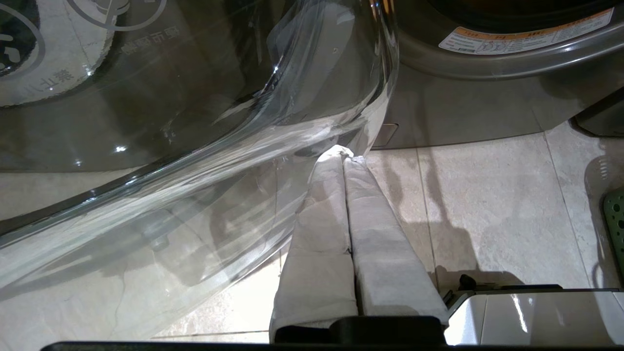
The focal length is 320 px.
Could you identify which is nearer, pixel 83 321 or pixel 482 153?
pixel 83 321

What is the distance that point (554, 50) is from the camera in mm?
467

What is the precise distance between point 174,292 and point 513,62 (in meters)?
0.75

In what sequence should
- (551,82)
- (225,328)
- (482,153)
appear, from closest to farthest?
(551,82) < (225,328) < (482,153)

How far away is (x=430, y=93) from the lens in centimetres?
51.9

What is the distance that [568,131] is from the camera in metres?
0.78

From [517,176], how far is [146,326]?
88.9 cm

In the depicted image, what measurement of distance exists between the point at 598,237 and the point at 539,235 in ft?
0.44

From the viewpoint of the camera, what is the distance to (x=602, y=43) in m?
0.45

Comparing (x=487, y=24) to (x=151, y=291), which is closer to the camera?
(x=487, y=24)

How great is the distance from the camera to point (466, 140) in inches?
29.31

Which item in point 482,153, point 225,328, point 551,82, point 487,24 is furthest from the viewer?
point 482,153

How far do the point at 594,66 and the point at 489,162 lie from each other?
29.9 centimetres

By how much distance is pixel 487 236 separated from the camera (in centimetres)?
70.0

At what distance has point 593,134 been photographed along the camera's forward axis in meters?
0.77

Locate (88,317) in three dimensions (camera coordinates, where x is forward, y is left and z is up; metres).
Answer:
(0.640, 0.451, -0.281)

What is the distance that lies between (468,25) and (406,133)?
272 mm

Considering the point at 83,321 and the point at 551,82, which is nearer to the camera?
the point at 551,82

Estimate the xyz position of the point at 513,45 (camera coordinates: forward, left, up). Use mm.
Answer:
(462, -303, 200)

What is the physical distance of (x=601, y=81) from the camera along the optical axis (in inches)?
21.57

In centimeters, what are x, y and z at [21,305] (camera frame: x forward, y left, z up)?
(64.7, 59.5, -25.9)

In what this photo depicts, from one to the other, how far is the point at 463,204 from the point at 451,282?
17.7cm

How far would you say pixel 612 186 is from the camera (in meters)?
0.73
